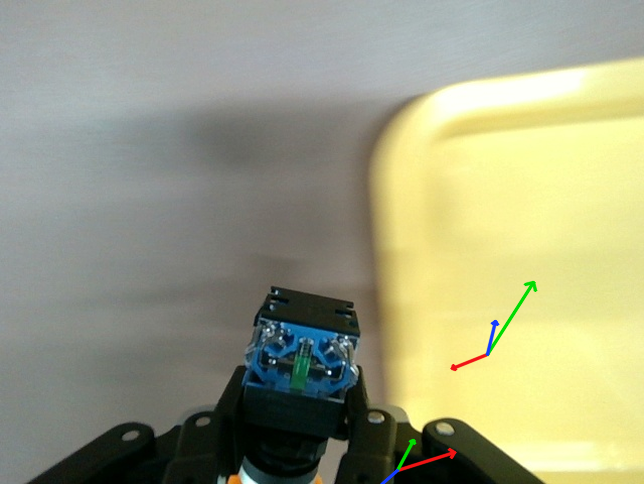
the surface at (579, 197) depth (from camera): 190 millimetres.
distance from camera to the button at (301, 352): 125 millimetres.
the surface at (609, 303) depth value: 208 millimetres.
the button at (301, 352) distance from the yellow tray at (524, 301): 145 millimetres.
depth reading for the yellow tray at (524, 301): 211 millimetres.
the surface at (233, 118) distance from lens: 188 millimetres.
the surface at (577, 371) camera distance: 224 millimetres.
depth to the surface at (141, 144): 196 millimetres.
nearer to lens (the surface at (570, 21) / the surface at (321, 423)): The surface at (321, 423).
